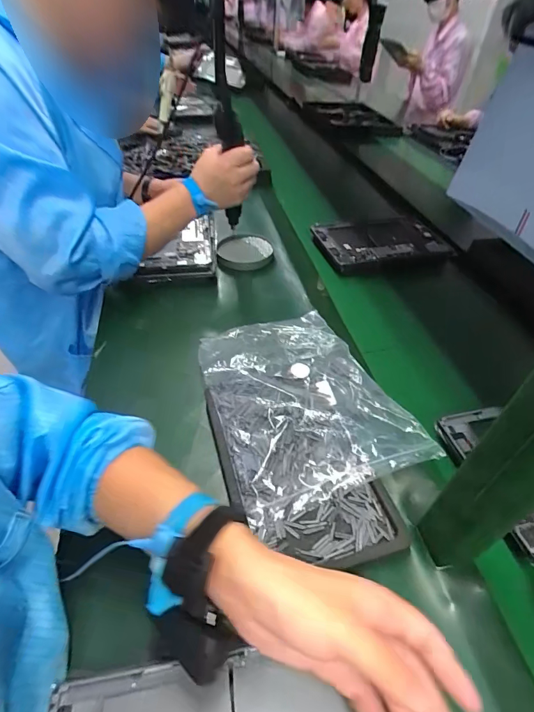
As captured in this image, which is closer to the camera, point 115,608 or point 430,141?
point 115,608

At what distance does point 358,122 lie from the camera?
140.2 centimetres

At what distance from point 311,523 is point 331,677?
0.463ft

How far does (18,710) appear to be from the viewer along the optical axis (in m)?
0.254

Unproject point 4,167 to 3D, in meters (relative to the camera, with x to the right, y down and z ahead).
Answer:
(-0.317, -0.227, 0.463)

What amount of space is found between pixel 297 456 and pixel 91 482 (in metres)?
0.210

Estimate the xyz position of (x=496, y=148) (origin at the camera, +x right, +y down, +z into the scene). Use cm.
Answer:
(47.7, -43.0, 79.3)

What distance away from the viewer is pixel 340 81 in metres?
1.759

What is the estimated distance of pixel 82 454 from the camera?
1.006ft

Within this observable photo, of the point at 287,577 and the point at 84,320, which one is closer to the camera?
the point at 287,577

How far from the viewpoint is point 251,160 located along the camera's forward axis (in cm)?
59.5

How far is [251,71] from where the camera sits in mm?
1555

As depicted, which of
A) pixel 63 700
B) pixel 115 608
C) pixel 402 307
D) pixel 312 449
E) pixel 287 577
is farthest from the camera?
pixel 402 307

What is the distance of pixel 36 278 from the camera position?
573 millimetres

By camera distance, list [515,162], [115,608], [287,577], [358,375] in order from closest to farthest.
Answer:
[287,577] → [115,608] → [358,375] → [515,162]

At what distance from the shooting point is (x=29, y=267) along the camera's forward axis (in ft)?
1.810

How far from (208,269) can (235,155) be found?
18.2 centimetres

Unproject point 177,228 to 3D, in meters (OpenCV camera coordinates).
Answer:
(-0.156, -0.224, 0.672)

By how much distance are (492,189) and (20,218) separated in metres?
0.925

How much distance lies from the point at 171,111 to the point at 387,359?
117.0 cm

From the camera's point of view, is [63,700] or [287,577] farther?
[63,700]

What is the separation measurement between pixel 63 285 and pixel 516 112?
0.854m

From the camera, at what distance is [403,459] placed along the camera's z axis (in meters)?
0.414
